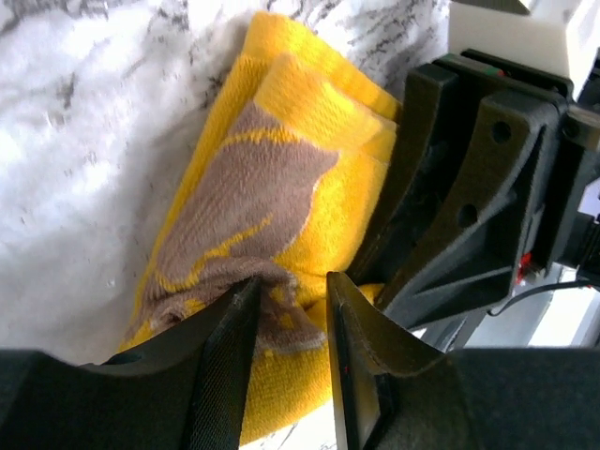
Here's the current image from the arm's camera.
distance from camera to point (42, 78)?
around 4 in

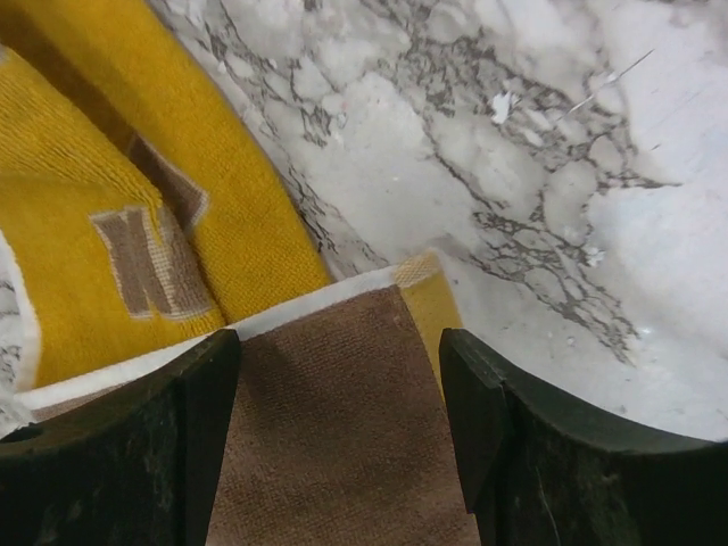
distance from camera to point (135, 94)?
around 6 in

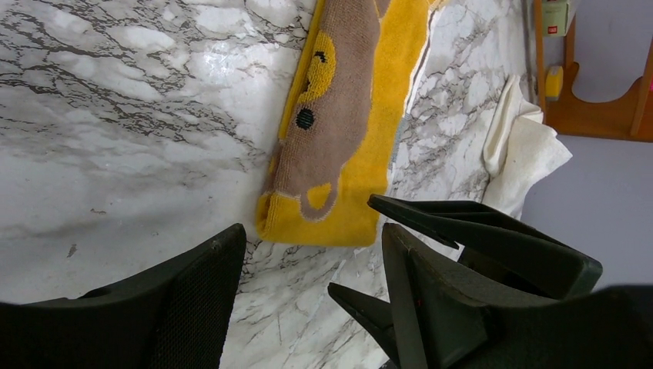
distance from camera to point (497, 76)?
around 19 in

